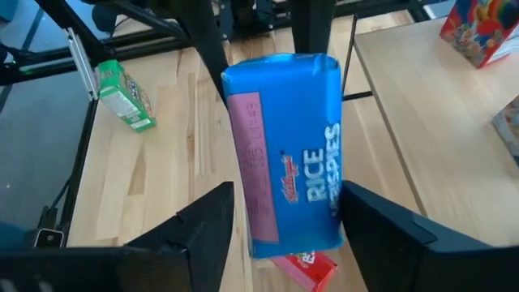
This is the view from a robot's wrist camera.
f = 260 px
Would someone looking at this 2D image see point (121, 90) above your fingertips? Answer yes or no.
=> Yes
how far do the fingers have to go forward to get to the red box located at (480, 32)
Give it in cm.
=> 22.9 cm
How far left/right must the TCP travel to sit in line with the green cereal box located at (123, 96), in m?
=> Left: 0.253 m
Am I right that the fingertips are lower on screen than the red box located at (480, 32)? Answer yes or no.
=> Yes
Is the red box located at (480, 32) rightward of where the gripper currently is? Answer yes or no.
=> Yes
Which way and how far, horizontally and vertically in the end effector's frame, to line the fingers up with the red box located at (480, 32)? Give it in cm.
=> Right: 23.5 cm / up: 7.3 cm
